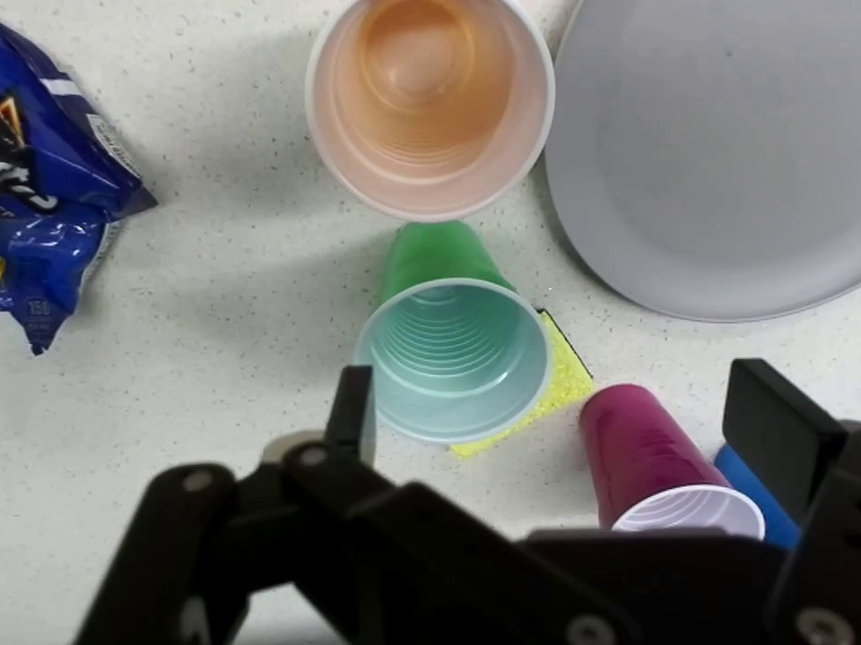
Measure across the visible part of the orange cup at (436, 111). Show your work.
True size ≈ 9.1 cm
Edge pixels: (307, 111), (552, 111)
Size in pixels = 552 − 307 = 245 px
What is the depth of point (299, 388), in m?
0.45
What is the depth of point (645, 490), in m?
0.36
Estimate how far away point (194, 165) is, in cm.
36.7
